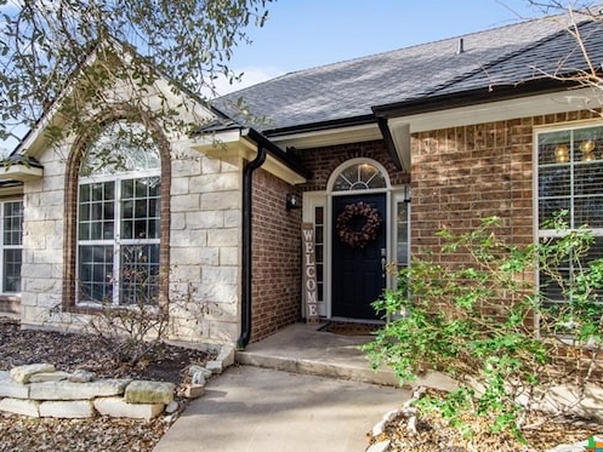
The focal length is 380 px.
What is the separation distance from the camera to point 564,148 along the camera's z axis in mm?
3873

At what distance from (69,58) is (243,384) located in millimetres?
3768

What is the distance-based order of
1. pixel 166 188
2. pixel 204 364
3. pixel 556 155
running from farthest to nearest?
pixel 166 188 > pixel 204 364 > pixel 556 155

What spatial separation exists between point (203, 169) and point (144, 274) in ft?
5.77

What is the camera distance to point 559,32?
4596 mm

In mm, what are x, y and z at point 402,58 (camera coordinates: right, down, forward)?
(2283, -3805, 8795)

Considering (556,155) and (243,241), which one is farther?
(243,241)

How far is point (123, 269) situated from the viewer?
609 centimetres

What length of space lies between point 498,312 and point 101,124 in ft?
17.5

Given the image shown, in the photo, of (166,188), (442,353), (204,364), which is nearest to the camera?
(442,353)

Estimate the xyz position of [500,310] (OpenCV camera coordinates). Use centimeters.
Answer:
(193, 82, 375)

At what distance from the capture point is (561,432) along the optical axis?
3.24 metres

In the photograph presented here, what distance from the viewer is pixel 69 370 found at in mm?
4626

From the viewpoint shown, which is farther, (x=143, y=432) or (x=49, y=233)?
(x=49, y=233)

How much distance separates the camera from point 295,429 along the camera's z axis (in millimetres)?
3399

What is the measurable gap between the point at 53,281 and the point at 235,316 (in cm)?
368

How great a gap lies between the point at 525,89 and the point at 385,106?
4.36 ft

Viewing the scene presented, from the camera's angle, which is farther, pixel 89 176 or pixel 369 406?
pixel 89 176

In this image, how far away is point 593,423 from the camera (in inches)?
135

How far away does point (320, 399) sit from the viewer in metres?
3.90

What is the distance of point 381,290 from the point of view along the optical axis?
6.73m

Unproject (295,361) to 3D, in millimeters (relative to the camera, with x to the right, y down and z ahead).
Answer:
(-76, 1636, 4625)

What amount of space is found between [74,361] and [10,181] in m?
5.28
